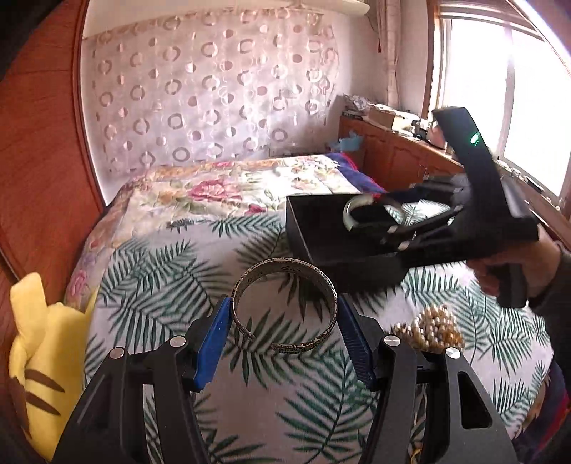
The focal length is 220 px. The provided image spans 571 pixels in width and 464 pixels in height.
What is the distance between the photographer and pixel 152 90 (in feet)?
4.15

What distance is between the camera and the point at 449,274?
257mm

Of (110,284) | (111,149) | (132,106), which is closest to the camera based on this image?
(110,284)

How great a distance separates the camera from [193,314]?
209 mm

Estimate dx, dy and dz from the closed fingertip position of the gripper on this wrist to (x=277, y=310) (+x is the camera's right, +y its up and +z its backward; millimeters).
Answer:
(-8, -35, -90)

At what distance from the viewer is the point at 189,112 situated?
60.16 inches

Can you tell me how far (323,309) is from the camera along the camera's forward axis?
223mm

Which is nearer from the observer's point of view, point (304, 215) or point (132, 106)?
point (304, 215)

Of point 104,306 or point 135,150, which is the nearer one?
point 104,306

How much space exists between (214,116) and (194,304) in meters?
1.92

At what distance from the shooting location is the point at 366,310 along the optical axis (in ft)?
0.72

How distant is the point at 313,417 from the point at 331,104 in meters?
2.36

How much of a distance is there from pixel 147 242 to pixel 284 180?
0.94 meters

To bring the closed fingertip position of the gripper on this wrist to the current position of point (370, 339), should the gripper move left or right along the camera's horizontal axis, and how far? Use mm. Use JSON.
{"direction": "right", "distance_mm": 35}

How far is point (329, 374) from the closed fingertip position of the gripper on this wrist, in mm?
99

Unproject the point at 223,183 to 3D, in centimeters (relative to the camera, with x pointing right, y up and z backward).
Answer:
(-32.3, 31.3, -110.0)

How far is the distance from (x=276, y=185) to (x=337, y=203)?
2.732 ft

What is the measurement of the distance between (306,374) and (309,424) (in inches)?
1.88

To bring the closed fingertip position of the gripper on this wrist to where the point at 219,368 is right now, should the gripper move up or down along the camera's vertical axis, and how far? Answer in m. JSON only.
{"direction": "down", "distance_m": 0.078}

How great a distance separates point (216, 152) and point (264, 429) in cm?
208.8

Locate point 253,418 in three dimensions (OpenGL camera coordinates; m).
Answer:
(-0.025, -0.142, -0.135)

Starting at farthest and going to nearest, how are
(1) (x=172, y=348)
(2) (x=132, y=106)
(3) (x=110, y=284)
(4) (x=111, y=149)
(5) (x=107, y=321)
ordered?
(4) (x=111, y=149) > (2) (x=132, y=106) > (3) (x=110, y=284) > (5) (x=107, y=321) > (1) (x=172, y=348)

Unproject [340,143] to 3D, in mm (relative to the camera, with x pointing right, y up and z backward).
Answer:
(479, 854, -1703)

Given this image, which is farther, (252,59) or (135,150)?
(135,150)

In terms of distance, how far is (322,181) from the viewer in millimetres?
1146

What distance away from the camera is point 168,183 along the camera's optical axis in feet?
3.51

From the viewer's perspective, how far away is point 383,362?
0.07 m
